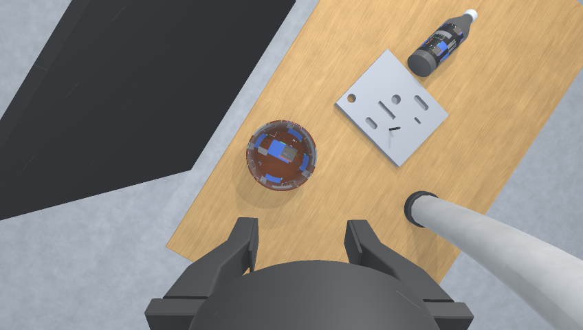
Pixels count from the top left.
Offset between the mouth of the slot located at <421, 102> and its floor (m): 0.01 m
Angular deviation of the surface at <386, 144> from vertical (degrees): 90°
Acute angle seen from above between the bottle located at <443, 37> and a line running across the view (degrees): 44°
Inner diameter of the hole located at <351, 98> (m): 0.02 m
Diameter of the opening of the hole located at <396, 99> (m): 0.02 m
